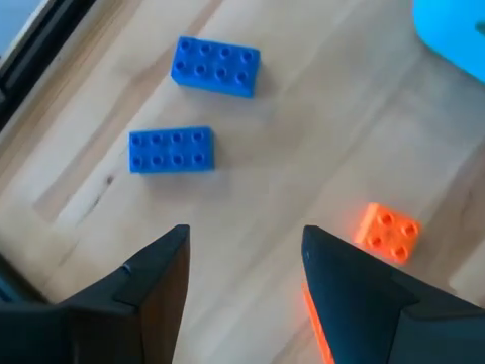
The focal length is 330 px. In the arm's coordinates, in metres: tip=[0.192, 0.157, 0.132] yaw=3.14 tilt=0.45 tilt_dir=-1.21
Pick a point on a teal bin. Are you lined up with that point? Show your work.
Teal bin: at (484, 33)
Going straight down, the gripper lands at: (269, 223)
Error right in the image ≈ 0.124 m
Error up in the image ≈ 0.108 m
Image right, in the arm's axes = (cos(yaw), sin(yaw)) = (cos(3.14), sin(3.14)) = (-1.000, 0.002)
Image up, in the arm's axes = (-sin(yaw), cos(yaw)) = (-0.002, -1.000)
Move = error right × image right + error up × image up = 0.124 × (-1.000, 0.002) + 0.108 × (-0.002, -1.000) = (-0.124, -0.108) m
New position = tip + move = (0.192, 0.157) + (-0.124, -0.108) = (0.068, 0.049) m
Distance to move = √((-0.124)² + (-0.108)²) = 0.164 m
Lined up (within 0.02 m)? 0.164 ≥ 0.02, so no
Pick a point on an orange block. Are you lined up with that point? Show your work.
Orange block: at (387, 234)
Going straight down, the gripper lands at: (269, 223)
Error right in the image ≈ 0.080 m
Error up in the image ≈ -0.007 m
Image right, in the arm's axes = (cos(yaw), sin(yaw)) = (cos(3.14), sin(3.14)) = (-1.000, 0.002)
Image up, in the arm's axes = (-sin(yaw), cos(yaw)) = (-0.002, -1.000)
Move = error right × image right + error up × image up = 0.080 × (-1.000, 0.002) + (-0.007) × (-0.002, -1.000) = (-0.080, 0.007) m
New position = tip + move = (0.192, 0.157) + (-0.080, 0.007) = (0.112, 0.164) m
Distance to move = √((-0.080)² + 0.007²) = 0.080 m
Lined up (within 0.02 m)? 0.080 ≥ 0.02, so no
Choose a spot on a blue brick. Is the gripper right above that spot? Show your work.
Blue brick: at (214, 66)
Going straight down, the gripper lands at: (269, 223)
Error right in the image ≈ -0.037 m
Error up in the image ≈ 0.117 m
Image right, in the arm's axes = (cos(yaw), sin(yaw)) = (cos(3.14), sin(3.14)) = (-1.000, 0.002)
Image up, in the arm's axes = (-sin(yaw), cos(yaw)) = (-0.002, -1.000)
Move = error right × image right + error up × image up = -0.037 × (-1.000, 0.002) + 0.117 × (-0.002, -1.000) = (0.037, -0.117) m
New position = tip + move = (0.192, 0.157) + (0.037, -0.117) = (0.229, 0.040) m
Distance to move = √(0.037² + (-0.117)²) = 0.123 m
Lined up (within 0.02 m)? 0.123 ≥ 0.02, so no
